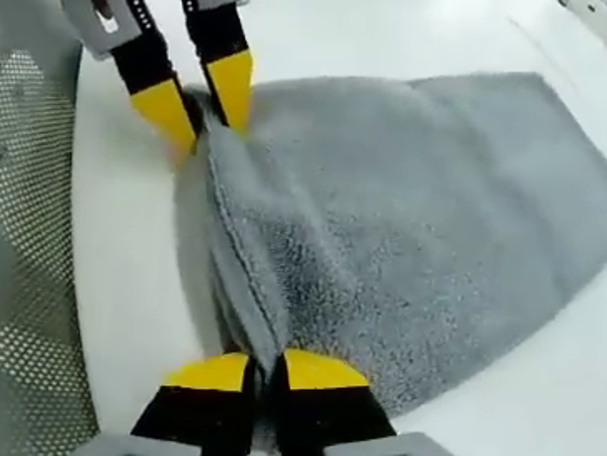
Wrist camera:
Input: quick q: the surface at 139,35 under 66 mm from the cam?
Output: Nope.
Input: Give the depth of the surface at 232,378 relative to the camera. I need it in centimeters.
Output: I'd estimate 9.4 cm.
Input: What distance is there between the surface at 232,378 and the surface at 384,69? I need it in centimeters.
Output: It comes to 23.8 cm.
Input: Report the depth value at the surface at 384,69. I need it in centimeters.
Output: It's roughly 24.6 cm from the lens.
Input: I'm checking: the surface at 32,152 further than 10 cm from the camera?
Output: Yep.
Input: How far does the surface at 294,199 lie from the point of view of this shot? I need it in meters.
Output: Its depth is about 0.158 m.
